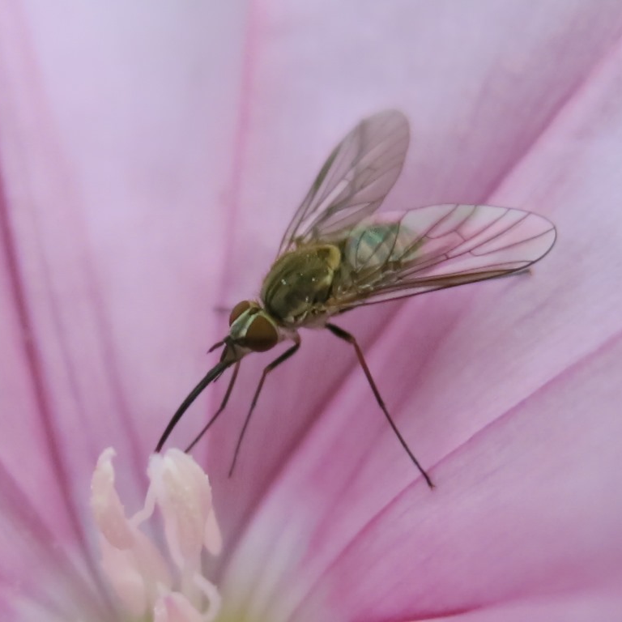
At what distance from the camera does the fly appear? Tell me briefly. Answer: It's 4.1 cm away.
